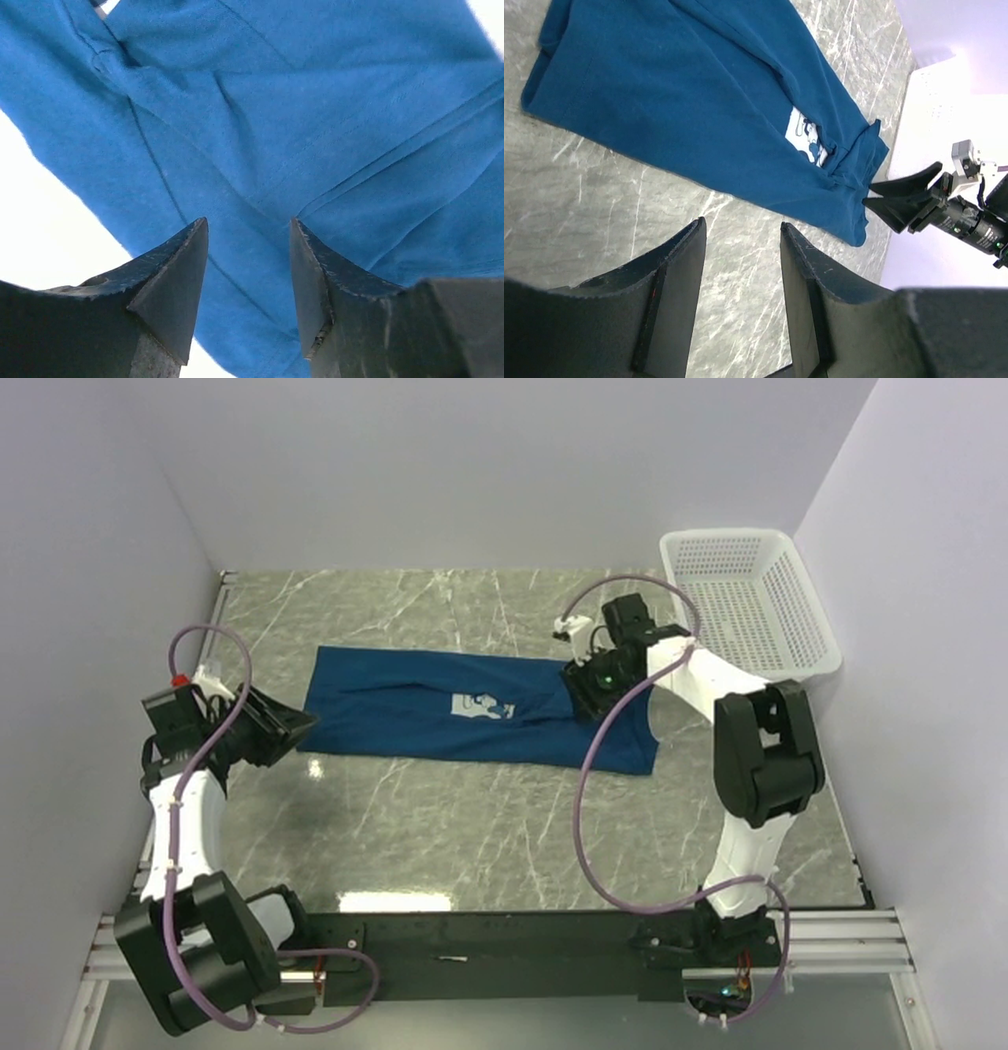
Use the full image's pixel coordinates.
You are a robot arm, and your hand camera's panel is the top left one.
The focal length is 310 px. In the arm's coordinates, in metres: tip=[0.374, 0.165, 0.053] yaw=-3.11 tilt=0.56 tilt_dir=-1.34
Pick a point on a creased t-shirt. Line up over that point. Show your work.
Creased t-shirt: pixel (260, 94)
Going straight down, the gripper lands at: (256, 202)
Error right in the image ≈ 0.002 m
Error up in the image ≈ 0.060 m
Image right, in the arm's axes = (cos(yaw), sin(yaw)) = (cos(-3.11), sin(-3.11)) = (-1.000, -0.032)
Image up, in the arm's axes = (-sin(yaw), cos(yaw)) = (0.032, -1.000)
Move = error right · image right + error up · image up = 0.002 · (-1.000, -0.032) + 0.060 · (0.032, -1.000) = (0.000, -0.060) m
Target = tip + move = (0.374, 0.165) + (0.000, -0.060) = (0.374, 0.105) m
Length of the move = √(0.000² + (-0.060)²) = 0.060 m
Lined up before the move (within 0.02 m)? 0.060 ≥ 0.02, so no
